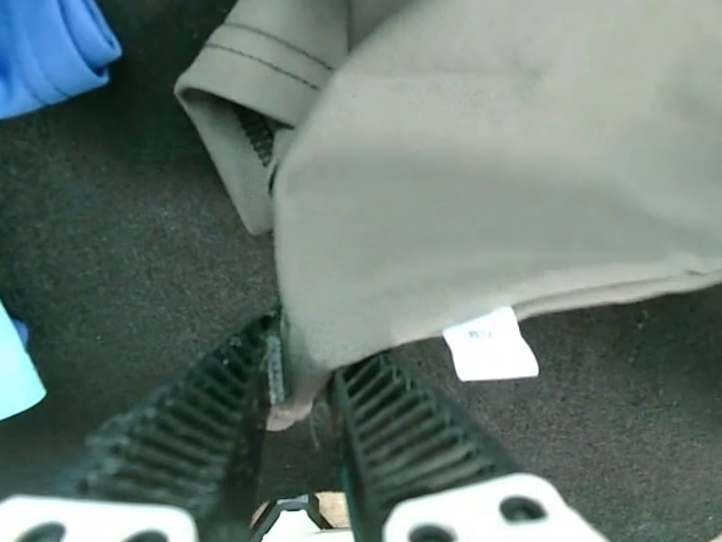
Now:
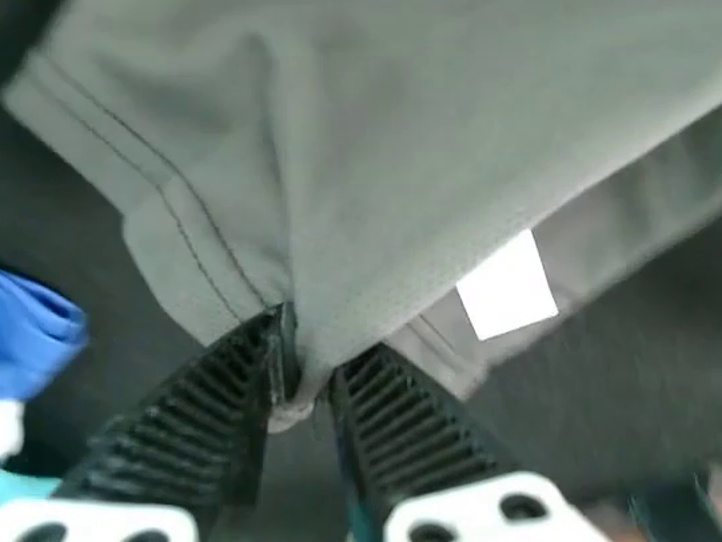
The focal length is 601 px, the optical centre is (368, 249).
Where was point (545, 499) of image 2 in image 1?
on the gripper
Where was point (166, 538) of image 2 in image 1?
on the gripper
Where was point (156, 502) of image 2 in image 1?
on the gripper
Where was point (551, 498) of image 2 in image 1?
on the gripper
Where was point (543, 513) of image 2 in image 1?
on the gripper
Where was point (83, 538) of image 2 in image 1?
on the gripper
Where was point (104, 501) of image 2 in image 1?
on the gripper
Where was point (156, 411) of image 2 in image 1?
on the gripper
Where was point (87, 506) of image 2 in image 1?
on the gripper
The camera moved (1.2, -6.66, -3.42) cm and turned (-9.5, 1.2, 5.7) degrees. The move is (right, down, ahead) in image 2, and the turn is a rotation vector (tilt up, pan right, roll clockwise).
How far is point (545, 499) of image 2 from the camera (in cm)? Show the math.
Match in image 1: it moves with the camera, so can't triangulate
Depth ~ 7.8 cm
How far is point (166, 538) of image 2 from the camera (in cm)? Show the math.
Match in image 1: it moves with the camera, so can't triangulate
Depth ~ 7.1 cm
